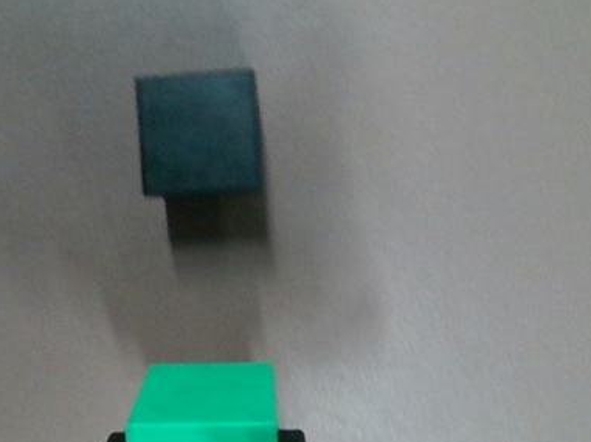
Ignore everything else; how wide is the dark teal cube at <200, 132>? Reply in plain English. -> The span of the dark teal cube at <200, 132> from edge to edge is 3.3 cm.
